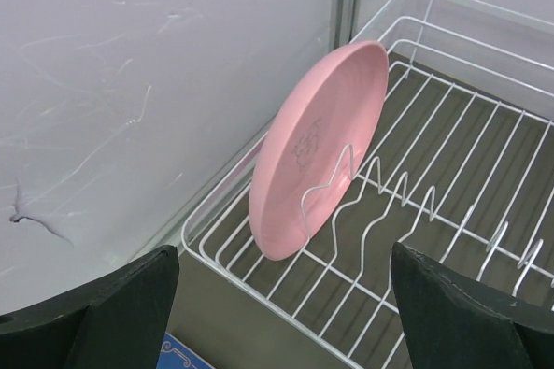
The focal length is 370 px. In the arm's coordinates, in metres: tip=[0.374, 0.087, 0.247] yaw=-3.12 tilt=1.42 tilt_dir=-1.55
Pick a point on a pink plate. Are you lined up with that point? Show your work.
Pink plate: at (333, 109)
Where the gripper would land if lowered vertically: (288, 351)
Error right in the picture: about 0.040 m
Error up in the picture: about 0.168 m
Picture right, in the arm's axes = (cos(yaw), sin(yaw)) = (cos(-3.12), sin(-3.12)) = (-1.000, -0.022)
Picture up, in the arm's axes = (-sin(yaw), cos(yaw)) = (0.022, -1.000)
Move = error right * picture right + error up * picture up = 0.040 * (-1.000, -0.022) + 0.168 * (0.022, -1.000) = (-0.036, -0.169) m
New position = tip + move = (0.374, 0.087) + (-0.036, -0.169) = (0.338, -0.082) m
Length of the move = sqrt((-0.036)^2 + (-0.169)^2) = 0.173 m
Lined up (within 0.02 m)? 0.173 >= 0.02, so no
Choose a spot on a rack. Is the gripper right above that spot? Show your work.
Rack: at (465, 175)
Where the gripper would land if lowered vertically: (288, 351)
Error right in the picture: about 0.206 m
Error up in the picture: about 0.190 m
Picture right, in the arm's axes = (cos(yaw), sin(yaw)) = (cos(-3.12), sin(-3.12)) = (-1.000, -0.022)
Picture up, in the arm's axes = (-sin(yaw), cos(yaw)) = (0.022, -1.000)
Move = error right * picture right + error up * picture up = 0.206 * (-1.000, -0.022) + 0.190 * (0.022, -1.000) = (-0.202, -0.195) m
New position = tip + move = (0.374, 0.087) + (-0.202, -0.195) = (0.172, -0.108) m
Length of the move = sqrt((-0.202)^2 + (-0.195)^2) = 0.281 m
Lined up (within 0.02 m)? 0.281 >= 0.02, so no
